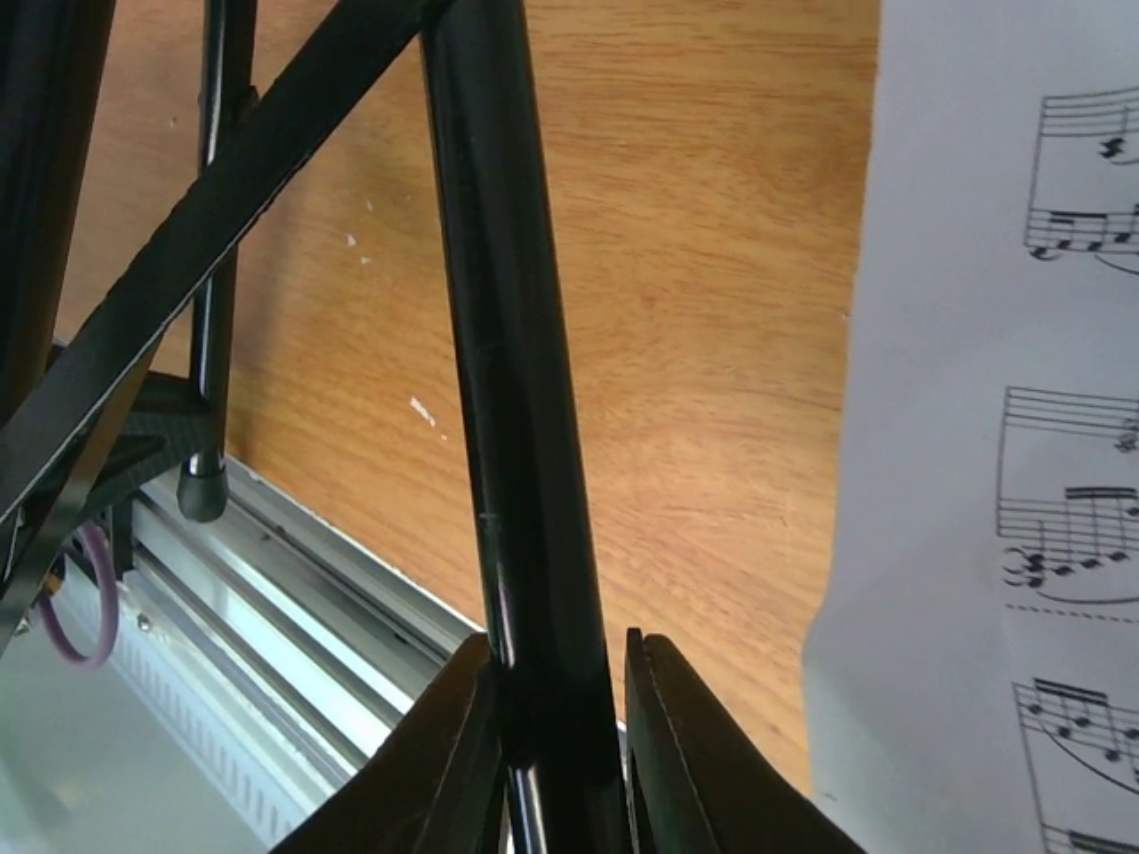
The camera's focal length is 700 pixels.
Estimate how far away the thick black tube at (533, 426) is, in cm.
8.2
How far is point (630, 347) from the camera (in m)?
0.165
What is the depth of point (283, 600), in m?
0.280
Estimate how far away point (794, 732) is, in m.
0.153
